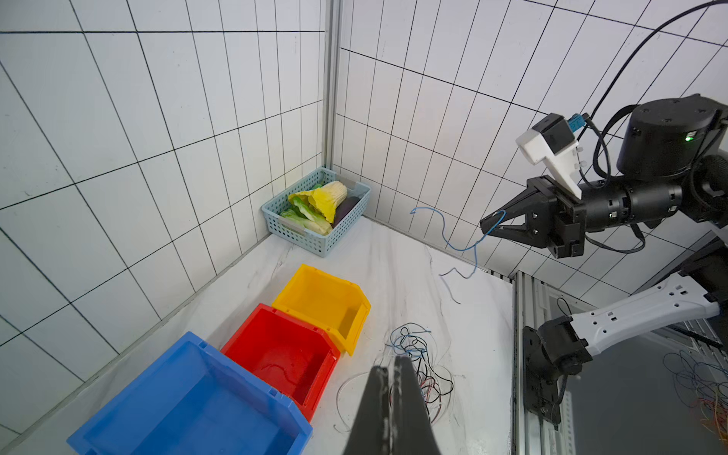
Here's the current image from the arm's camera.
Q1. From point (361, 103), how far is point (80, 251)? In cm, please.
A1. That's roughly 65.4 cm.

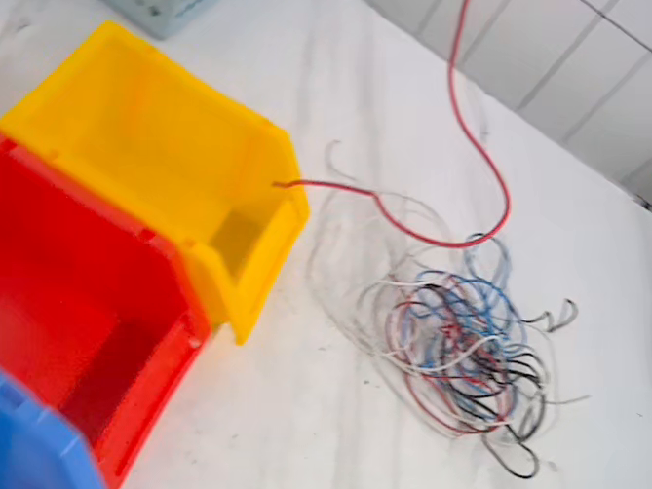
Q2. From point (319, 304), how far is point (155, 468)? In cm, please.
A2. That's roughly 16.6 cm.

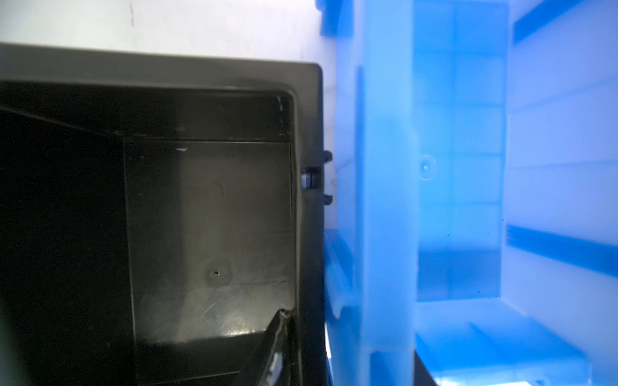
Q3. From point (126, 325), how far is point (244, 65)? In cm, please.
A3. That's roughly 16.3 cm.

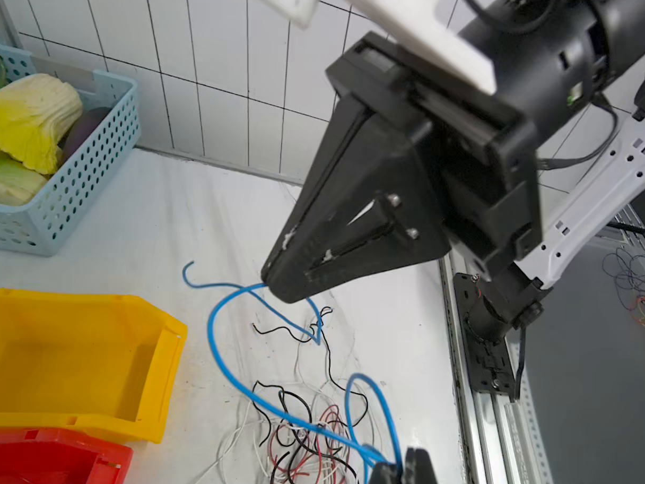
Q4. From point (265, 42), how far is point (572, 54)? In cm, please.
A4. That's roughly 53.2 cm.

